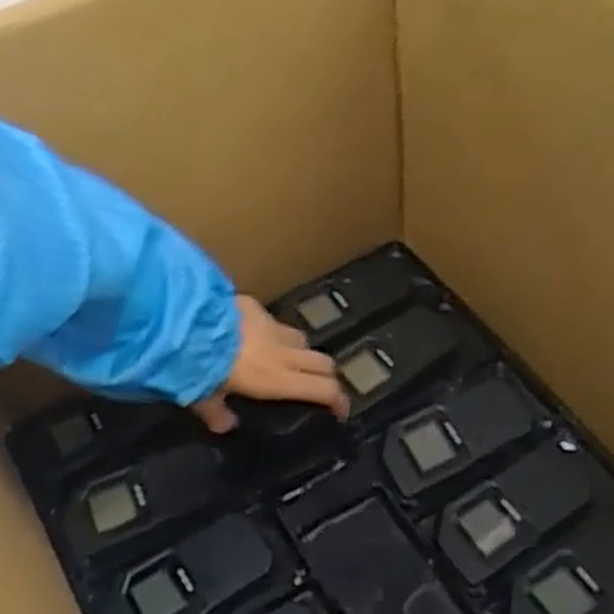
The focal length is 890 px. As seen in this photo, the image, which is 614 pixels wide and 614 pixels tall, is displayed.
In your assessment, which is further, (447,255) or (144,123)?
(447,255)

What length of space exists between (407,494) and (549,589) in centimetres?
11.1

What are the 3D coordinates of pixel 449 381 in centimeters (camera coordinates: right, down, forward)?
(10.8, 5.6, 67.5)

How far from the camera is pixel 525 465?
62.6 centimetres

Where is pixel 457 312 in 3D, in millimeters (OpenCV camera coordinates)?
(123, 4, 725)

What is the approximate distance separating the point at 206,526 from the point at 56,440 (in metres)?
0.136

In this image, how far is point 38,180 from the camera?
0.386m

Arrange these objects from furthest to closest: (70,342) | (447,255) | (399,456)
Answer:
(447,255)
(399,456)
(70,342)

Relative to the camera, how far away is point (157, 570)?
1.932ft

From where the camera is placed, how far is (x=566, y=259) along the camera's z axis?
69.6 cm

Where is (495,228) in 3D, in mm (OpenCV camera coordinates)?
(151, -63, 713)

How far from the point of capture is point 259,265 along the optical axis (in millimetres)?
808

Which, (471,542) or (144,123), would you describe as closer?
(471,542)

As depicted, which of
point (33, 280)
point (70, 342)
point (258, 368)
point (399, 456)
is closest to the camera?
point (33, 280)

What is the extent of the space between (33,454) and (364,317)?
274 mm

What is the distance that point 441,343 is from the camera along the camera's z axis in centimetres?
69.7

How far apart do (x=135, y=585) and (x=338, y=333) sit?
245mm

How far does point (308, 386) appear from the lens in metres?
0.595

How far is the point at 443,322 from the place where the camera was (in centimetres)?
71.1

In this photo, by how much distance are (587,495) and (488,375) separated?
0.372 ft

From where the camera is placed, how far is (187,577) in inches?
23.16

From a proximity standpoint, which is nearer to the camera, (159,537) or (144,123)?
(159,537)

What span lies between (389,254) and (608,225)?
0.190 meters
